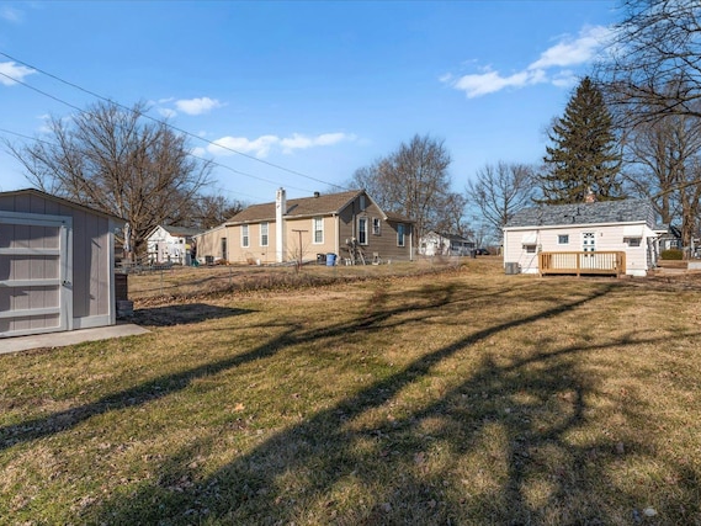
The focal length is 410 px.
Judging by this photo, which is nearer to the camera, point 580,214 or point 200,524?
point 200,524

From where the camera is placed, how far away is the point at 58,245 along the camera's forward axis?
713 centimetres

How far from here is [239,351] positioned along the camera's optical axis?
632 centimetres

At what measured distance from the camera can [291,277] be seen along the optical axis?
15764 mm

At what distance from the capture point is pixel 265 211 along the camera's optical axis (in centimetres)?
2897

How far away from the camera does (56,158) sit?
83.3ft

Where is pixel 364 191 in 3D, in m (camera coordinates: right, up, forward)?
(0.85, 4.55, 26.24)

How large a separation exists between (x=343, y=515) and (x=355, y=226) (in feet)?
77.5

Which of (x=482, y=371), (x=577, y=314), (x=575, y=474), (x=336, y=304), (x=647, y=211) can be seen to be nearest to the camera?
(x=575, y=474)

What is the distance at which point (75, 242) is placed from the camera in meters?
7.36

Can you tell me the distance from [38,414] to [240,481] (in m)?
2.56

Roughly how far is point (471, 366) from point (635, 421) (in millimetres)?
1993

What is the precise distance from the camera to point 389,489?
2742 millimetres

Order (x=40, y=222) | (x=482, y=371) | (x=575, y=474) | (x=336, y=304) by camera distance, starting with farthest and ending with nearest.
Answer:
(x=336, y=304) → (x=40, y=222) → (x=482, y=371) → (x=575, y=474)

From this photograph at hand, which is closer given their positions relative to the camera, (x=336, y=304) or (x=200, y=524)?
(x=200, y=524)

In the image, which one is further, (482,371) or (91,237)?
(91,237)

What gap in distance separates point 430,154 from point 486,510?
42.2 meters

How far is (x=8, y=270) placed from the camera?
6.63m

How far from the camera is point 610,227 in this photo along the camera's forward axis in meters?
19.4

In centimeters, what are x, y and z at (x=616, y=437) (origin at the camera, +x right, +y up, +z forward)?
(220, -145, 343)

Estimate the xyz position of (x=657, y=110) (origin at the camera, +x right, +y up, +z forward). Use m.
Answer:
(7.48, 3.73, 10.11)

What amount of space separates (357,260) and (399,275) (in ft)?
18.8

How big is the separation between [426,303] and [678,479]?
8.76m
